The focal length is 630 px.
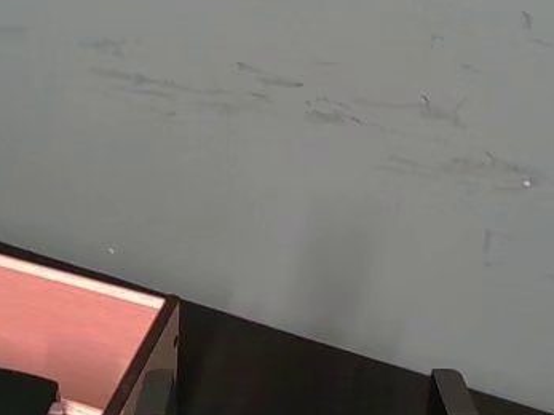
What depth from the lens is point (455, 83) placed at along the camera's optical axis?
336 millimetres

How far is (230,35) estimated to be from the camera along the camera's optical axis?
0.357m

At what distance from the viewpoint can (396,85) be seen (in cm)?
34.6

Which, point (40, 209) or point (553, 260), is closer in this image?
point (553, 260)

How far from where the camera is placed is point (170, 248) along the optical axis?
1.517ft

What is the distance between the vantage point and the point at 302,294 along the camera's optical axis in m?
0.450

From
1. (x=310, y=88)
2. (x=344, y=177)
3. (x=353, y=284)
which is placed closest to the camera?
(x=310, y=88)

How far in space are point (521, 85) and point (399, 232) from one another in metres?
0.118

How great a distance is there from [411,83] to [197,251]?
20.0cm

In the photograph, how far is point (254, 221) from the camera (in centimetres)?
42.6

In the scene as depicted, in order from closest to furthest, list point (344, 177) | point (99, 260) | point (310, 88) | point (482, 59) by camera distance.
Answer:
point (482, 59), point (310, 88), point (344, 177), point (99, 260)

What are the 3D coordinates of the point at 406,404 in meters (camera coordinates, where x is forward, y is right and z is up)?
(0.406, 0.083, -0.126)

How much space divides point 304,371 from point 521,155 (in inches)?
7.67

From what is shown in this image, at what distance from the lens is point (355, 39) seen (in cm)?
33.8

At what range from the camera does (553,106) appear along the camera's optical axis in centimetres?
32.8

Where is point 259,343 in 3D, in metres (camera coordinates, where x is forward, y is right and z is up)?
(0.435, -0.012, -0.094)

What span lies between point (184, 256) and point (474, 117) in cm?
22.9

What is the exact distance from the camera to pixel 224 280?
0.463 m

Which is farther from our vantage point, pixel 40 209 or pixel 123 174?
pixel 40 209

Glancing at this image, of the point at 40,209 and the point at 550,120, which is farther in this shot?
the point at 40,209

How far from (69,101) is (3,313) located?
0.168 metres

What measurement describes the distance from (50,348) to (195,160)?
0.157 metres

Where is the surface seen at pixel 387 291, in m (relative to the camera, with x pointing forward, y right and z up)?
(0.427, 0.074, -0.056)
